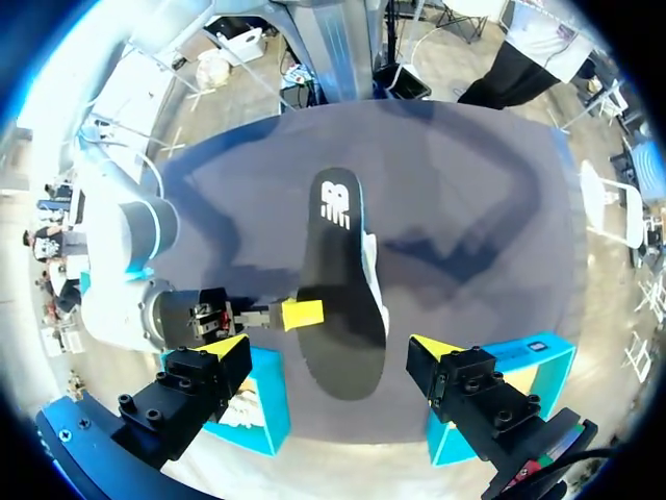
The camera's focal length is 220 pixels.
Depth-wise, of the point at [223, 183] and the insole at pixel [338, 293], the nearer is the insole at pixel [338, 293].
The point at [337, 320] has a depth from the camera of 21 centimeters.
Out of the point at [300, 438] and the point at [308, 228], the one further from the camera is the point at [300, 438].
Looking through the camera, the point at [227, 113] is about 141 centimeters away.
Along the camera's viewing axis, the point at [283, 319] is 19 centimeters out.
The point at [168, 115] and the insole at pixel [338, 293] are 289 centimeters apart.
